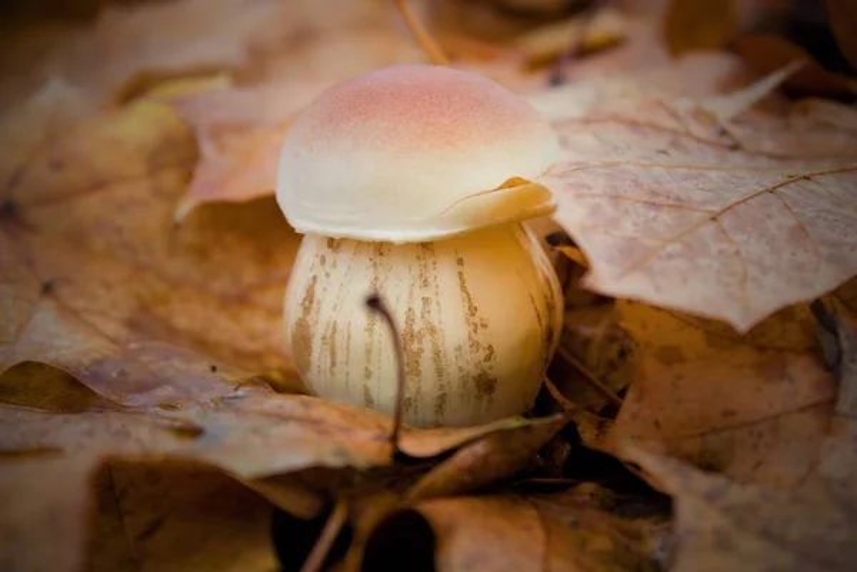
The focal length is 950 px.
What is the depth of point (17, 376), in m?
0.213
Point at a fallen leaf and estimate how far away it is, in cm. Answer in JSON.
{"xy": [314, 435], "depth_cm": 17.0}
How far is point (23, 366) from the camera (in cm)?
21.4
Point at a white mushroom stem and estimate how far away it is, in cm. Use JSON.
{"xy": [439, 318], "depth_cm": 19.9}
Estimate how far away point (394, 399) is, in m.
0.200
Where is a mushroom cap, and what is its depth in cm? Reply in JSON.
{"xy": [414, 156], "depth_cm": 18.6}
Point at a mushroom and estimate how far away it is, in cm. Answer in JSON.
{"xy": [420, 245], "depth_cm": 19.9}
